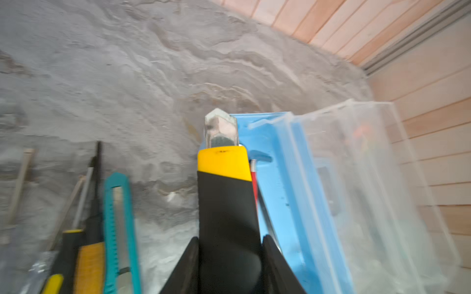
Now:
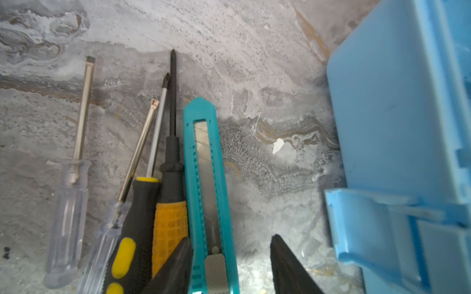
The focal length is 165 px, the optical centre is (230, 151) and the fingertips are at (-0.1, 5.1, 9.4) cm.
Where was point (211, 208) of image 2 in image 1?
[123, 243]
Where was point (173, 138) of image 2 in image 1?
[95, 200]
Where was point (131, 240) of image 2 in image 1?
[59, 275]
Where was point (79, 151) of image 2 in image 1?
[11, 218]
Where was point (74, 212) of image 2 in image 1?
[3, 267]
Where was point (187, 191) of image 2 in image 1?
[105, 234]
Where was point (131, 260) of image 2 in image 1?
[59, 288]
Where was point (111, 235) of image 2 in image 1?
[39, 277]
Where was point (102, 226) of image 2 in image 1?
[30, 274]
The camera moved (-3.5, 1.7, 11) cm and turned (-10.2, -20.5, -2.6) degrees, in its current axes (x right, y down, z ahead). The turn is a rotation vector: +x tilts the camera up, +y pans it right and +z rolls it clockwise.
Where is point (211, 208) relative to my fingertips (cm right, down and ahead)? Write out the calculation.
In image 1: (123, 243)
Lens distortion: small
Without the rotation = (123, 243) rotated by (10.2, 20.5, 2.6) degrees = (195, 195)
Disparity in x = 195 - 211 = -16 px
Pixels from centre = 195 - 230 = -35 px
Depth = (focal length · move right - pixels from centre · move ahead) / disparity = (165 · (-3.5) - (-35) · 11) / (-16) = (-577.5 - (-385)) / (-16) = -192.5 / (-16) = 12.0 cm
Right of the camera ≈ -1.4 cm
Down from the camera ≈ 3.9 cm
From the fingertips = (right, down, depth) - fingertips = (-1.4, 3.9, 12.0) - (-0.1, 5.1, 9.4) = (-1.3, -1.2, 2.6) cm
Between the fingers? no
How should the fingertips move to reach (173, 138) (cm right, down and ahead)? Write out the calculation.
In image 1: (95, 200)
Lens distortion: small, but non-square pixels can throw off triangulation
Depth ≈ 11.9 cm
Right of the camera = (x - centre x) · depth / focal length = (173 - 230) · 11.9 / 165 = -4.1 cm
Down from the camera = (y - centre y) · depth / focal length = (138 - 151) · 11.9 / 165 = -0.9 cm
From the fingertips = (right, down, depth) - fingertips = (-4.1, -0.9, 11.9) - (-0.1, 5.1, 9.4) = (-4.0, -6.0, 2.5) cm
Between the fingers? no
